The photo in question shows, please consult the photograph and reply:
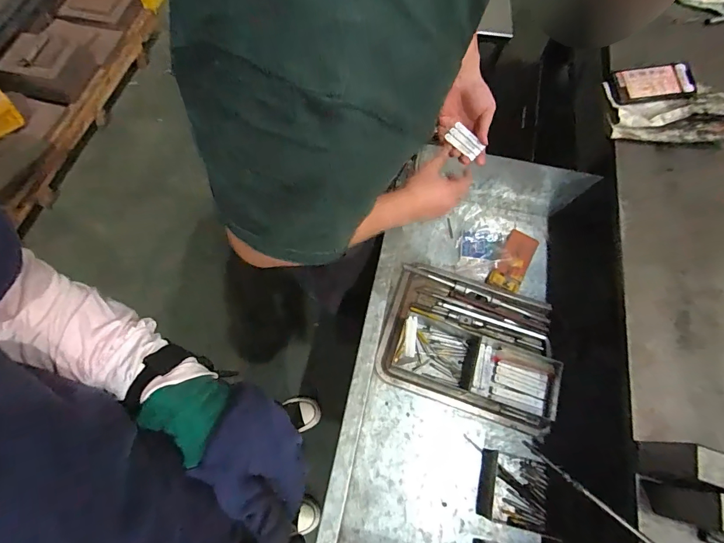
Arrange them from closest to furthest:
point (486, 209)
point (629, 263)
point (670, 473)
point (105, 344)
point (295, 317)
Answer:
point (105, 344), point (670, 473), point (629, 263), point (486, 209), point (295, 317)

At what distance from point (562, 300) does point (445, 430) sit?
36.5cm

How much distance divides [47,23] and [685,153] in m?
2.16

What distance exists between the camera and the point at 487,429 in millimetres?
709

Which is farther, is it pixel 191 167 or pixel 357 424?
pixel 191 167

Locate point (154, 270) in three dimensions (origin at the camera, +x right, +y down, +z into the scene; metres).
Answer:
(-0.750, -0.003, 1.415)

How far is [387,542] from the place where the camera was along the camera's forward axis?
0.65 m

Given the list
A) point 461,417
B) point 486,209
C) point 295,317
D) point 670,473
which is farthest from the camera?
point 295,317

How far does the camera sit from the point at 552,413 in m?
0.70

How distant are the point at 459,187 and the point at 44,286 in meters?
0.51

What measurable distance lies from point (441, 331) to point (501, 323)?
123mm

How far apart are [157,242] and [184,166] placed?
298 millimetres

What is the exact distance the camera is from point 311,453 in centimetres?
114.6

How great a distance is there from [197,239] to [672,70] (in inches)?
55.15

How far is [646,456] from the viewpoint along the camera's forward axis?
19.75 inches

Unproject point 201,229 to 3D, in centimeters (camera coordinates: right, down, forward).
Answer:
(-58.7, -15.4, 142.8)

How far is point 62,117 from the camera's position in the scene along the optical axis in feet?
4.78

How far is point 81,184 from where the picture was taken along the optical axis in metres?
1.48

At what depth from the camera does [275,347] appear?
1.31 meters

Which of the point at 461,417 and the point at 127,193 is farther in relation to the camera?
the point at 127,193

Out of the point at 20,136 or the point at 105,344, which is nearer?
the point at 105,344

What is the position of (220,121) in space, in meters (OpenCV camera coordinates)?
(-0.089, -0.095, 0.246)

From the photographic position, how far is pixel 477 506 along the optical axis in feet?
2.20
